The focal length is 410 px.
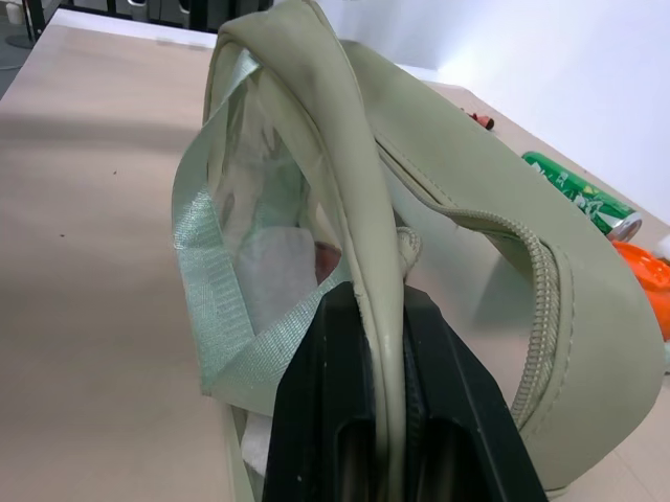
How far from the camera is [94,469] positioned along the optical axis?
17.6 centimetres

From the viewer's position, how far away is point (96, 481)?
0.566 ft

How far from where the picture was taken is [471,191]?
0.106m

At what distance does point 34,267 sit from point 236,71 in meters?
0.192

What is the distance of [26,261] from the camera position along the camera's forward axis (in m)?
0.253

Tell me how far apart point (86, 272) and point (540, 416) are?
0.266 metres

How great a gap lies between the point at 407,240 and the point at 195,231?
114mm

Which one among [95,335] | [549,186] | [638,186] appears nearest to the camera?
[549,186]

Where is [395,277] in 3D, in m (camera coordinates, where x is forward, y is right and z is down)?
(0.075, 0.011, 0.005)

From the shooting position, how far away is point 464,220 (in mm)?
100

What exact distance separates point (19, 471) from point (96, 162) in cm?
26.0

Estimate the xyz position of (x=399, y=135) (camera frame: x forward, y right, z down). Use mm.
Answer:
(126, 20, -34)

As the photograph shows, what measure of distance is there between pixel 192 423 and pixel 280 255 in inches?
3.67

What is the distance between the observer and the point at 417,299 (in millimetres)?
77

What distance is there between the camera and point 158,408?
20.2 centimetres

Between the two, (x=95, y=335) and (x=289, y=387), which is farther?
(x=95, y=335)

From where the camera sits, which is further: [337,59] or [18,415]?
[18,415]

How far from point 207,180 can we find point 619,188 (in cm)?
65.4

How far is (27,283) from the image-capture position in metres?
0.241

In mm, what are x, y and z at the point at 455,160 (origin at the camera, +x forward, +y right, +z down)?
(115, 34, -24)

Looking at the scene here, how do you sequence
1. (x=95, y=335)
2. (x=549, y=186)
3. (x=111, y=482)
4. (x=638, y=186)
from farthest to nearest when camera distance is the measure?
(x=638, y=186), (x=95, y=335), (x=111, y=482), (x=549, y=186)

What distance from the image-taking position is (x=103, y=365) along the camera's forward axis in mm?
212
